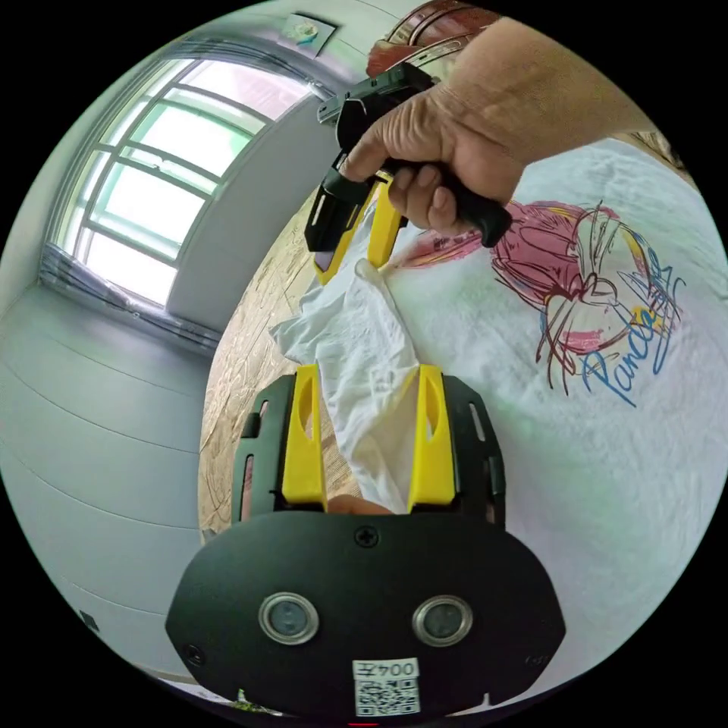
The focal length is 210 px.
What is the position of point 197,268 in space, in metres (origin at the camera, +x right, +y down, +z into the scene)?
(-1.522, -0.922, 1.429)

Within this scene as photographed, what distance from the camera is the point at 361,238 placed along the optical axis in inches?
14.80

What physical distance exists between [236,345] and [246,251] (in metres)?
1.247

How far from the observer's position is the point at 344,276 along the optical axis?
1.231 ft

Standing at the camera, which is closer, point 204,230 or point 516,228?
point 516,228

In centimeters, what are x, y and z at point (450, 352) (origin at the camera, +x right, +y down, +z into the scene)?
(7.9, -1.7, 18.8)

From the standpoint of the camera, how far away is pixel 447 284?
0.212 m

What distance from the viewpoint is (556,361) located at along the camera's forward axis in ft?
0.399

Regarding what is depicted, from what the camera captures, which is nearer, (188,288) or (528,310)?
(528,310)

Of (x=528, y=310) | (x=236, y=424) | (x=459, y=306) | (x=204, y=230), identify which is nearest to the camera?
(x=528, y=310)

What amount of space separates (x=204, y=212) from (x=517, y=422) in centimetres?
228.2

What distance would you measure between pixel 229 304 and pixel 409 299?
2.109 metres

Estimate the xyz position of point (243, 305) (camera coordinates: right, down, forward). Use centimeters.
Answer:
(-70.2, -36.9, 107.5)

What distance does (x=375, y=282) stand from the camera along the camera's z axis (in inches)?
11.14

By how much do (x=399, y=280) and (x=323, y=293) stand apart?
0.197 meters

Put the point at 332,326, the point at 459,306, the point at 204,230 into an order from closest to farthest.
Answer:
the point at 459,306
the point at 332,326
the point at 204,230

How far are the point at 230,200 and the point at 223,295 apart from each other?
87.3 cm

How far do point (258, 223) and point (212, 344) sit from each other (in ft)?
4.211

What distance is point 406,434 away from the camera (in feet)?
0.627

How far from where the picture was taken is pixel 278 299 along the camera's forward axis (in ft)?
2.004

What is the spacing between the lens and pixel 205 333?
1806 millimetres

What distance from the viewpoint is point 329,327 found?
335mm

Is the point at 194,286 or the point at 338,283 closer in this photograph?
the point at 338,283
